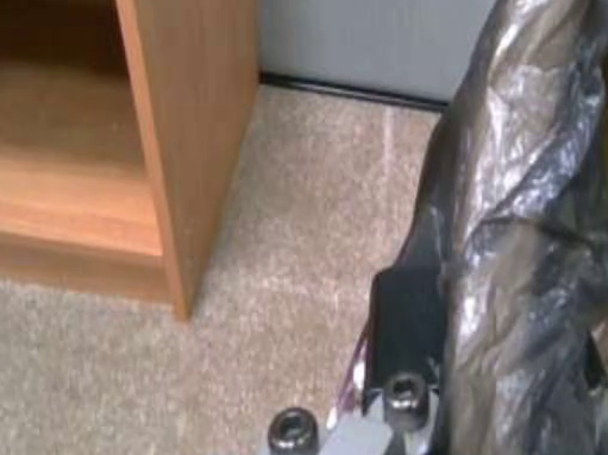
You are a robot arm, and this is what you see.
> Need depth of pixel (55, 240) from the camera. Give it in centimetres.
About 58.5cm from the camera.
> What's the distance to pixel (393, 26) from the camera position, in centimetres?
Depth: 73.4cm.
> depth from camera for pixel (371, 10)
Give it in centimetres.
That's 72.7cm.
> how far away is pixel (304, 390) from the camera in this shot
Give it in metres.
Pixel (304, 390) sits about 0.572m away.
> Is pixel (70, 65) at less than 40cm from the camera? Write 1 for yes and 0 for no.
0
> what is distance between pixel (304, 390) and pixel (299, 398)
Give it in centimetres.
Close to 0.8cm.
